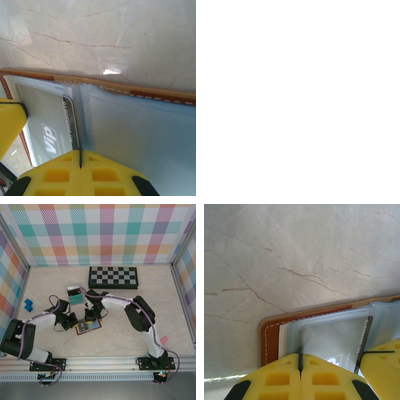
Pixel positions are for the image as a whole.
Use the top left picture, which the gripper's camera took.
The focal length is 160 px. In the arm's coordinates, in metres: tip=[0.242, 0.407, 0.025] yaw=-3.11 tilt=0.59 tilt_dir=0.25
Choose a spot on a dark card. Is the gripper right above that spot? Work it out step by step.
Dark card: at (51, 126)
Where the gripper would land: (86, 150)
Error right in the image ≈ -0.026 m
Error up in the image ≈ 0.008 m
Image right, in the arm's axes = (cos(yaw), sin(yaw)) = (cos(-3.11), sin(-3.11)) = (-1.000, -0.032)
Image up, in the arm's axes = (-sin(yaw), cos(yaw)) = (0.032, -1.000)
Move = error right * image right + error up * image up = -0.026 * (-1.000, -0.032) + 0.008 * (0.032, -1.000) = (0.026, -0.007) m
Goal = tip + move = (0.242, 0.407) + (0.026, -0.007) = (0.268, 0.400) m
Length of the move = sqrt(0.026^2 + (-0.007)^2) = 0.027 m
Lined up (within 0.02 m)? 0.027 >= 0.02, so no
